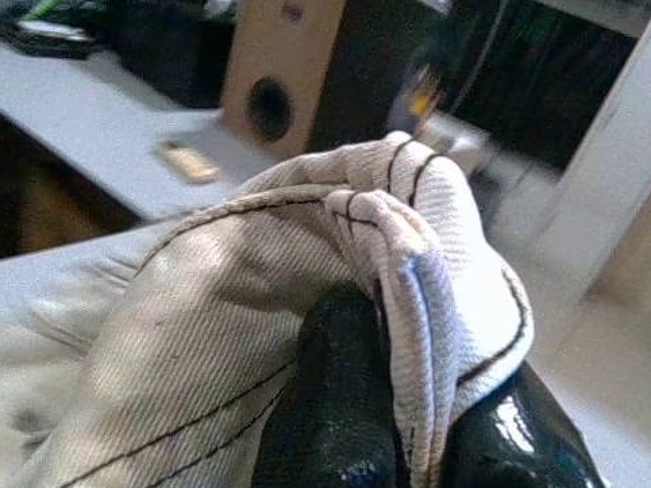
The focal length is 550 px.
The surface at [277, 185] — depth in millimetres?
Around 102 millimetres.
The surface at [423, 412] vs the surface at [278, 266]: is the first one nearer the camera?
yep
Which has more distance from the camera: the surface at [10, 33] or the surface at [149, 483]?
Looks like the surface at [10, 33].
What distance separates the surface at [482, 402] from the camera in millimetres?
59 millimetres.
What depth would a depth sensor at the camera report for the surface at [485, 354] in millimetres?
That's 61 millimetres.
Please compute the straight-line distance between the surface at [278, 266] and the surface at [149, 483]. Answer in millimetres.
Roughly 38 millimetres.
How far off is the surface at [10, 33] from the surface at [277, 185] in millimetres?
About 1199 millimetres.
